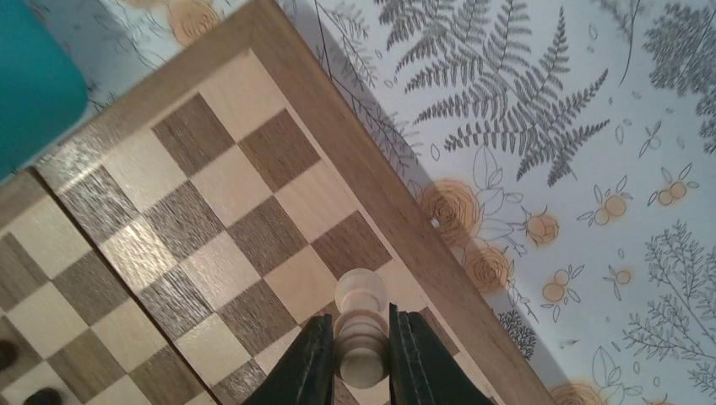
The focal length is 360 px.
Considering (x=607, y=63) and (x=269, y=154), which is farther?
(x=607, y=63)

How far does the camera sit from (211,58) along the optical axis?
174mm

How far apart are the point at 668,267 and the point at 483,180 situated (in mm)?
123

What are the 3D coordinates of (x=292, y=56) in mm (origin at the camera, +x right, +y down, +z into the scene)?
(-32, -72, 175)

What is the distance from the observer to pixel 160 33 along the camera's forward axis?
0.196m

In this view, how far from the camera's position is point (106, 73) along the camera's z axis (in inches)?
7.79

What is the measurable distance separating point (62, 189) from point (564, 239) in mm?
269

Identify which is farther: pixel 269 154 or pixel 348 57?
pixel 348 57

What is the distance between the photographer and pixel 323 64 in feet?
0.653

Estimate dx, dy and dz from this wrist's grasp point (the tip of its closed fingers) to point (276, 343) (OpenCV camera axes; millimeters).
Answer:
(-45, 37, 91)

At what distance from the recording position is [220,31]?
0.568ft

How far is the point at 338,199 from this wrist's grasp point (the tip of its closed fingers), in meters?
0.094

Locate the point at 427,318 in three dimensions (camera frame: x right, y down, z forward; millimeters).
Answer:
(35, 58, 187)

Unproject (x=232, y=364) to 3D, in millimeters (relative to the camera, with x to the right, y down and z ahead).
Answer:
(-66, 82, 186)

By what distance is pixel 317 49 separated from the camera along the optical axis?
0.651 feet

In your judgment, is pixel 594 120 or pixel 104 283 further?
pixel 594 120

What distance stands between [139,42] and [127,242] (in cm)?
10.9

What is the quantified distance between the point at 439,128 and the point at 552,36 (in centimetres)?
8.1

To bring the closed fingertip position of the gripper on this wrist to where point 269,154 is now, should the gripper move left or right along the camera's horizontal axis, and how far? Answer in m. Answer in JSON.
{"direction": "left", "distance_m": 0.046}

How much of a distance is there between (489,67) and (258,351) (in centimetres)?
19.7

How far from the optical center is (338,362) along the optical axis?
0.218ft

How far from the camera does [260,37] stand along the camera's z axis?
0.569 ft

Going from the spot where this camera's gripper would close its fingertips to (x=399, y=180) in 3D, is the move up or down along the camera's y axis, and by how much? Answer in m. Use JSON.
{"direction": "up", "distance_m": 0.046}

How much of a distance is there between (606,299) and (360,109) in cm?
18.3

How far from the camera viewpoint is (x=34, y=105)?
174 mm
